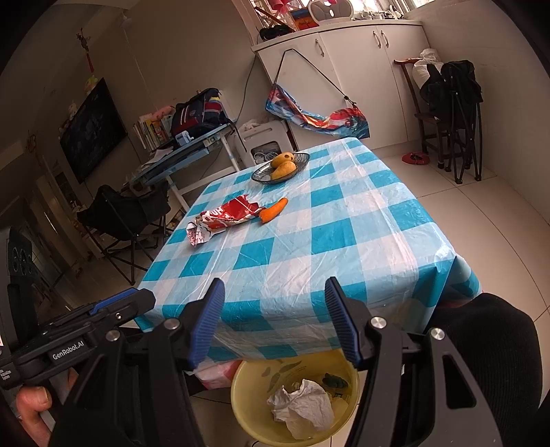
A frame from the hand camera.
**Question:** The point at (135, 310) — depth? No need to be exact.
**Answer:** 13 centimeters or so.

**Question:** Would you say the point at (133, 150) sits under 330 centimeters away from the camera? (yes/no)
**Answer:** yes

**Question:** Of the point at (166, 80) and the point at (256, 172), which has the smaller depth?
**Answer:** The point at (256, 172), I think.

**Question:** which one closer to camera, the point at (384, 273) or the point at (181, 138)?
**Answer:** Closer: the point at (384, 273)

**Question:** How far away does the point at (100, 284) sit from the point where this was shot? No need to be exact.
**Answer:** About 150 centimeters from the camera.

